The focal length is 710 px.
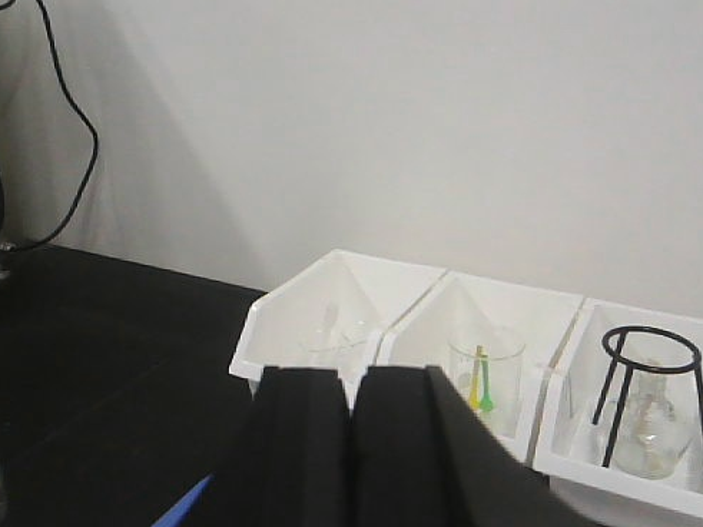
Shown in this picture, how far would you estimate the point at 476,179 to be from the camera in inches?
33.85

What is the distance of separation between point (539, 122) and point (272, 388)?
0.75 m

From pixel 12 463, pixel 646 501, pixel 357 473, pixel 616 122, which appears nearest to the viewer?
pixel 357 473

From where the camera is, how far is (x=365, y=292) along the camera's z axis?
90.9 centimetres

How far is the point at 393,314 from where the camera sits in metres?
0.89

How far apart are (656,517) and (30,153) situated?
3.627 feet

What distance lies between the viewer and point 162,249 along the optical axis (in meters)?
1.16

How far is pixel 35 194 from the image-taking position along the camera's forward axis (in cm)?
126.5

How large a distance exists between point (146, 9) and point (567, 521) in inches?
41.82

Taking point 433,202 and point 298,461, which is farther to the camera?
point 433,202

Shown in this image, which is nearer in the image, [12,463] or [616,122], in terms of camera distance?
[12,463]

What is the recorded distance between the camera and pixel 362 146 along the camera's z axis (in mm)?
920

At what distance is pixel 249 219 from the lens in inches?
41.49

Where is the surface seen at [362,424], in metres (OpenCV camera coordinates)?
(0.002, 0.022, 0.100)

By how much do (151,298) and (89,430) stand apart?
0.33 meters

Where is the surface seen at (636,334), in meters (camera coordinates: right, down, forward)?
(0.272, 0.068, 0.687)

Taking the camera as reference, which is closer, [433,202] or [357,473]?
[357,473]

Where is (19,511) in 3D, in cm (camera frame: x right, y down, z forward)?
(-29.4, 21.9, 64.4)

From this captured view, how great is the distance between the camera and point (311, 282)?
2.811 feet

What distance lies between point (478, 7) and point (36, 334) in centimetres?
70.0

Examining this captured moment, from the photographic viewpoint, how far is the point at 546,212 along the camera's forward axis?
2.730ft

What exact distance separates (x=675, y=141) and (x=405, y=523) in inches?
29.74

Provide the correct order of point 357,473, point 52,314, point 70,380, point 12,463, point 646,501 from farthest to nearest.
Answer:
point 52,314, point 70,380, point 12,463, point 646,501, point 357,473
